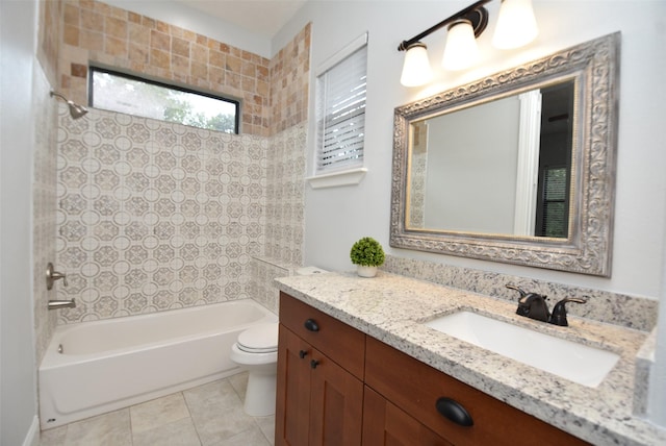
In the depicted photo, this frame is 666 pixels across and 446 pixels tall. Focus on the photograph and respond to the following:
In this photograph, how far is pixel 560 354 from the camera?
0.81 m

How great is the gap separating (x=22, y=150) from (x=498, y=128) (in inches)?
82.7

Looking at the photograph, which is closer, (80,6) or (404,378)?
(404,378)

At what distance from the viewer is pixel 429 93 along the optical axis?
1.39m

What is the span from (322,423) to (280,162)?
2.19 m

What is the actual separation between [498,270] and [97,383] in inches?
90.5

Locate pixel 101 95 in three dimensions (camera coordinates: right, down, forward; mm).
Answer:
(-1827, -1006, 2295)

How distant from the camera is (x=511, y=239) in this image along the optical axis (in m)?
1.08

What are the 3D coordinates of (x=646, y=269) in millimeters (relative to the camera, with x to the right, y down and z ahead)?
(882, 130, 818)

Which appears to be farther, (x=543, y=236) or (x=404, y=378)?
(x=543, y=236)

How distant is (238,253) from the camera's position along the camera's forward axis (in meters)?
2.86

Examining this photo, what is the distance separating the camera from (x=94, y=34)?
7.15 ft

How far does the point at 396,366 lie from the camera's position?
2.56 feet

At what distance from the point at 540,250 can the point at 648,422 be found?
636 millimetres

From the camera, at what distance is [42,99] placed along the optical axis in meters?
1.64

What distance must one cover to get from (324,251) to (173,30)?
225cm

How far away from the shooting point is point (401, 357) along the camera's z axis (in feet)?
2.54

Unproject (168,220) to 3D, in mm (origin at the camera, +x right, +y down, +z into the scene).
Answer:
(-1423, -22, 2510)

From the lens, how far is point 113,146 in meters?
2.28

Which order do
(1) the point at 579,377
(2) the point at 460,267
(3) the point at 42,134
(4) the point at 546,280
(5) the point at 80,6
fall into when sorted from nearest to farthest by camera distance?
1. (1) the point at 579,377
2. (4) the point at 546,280
3. (2) the point at 460,267
4. (3) the point at 42,134
5. (5) the point at 80,6

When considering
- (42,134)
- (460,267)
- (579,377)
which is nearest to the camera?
(579,377)

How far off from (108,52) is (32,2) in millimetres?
870

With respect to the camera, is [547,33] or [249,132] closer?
[547,33]
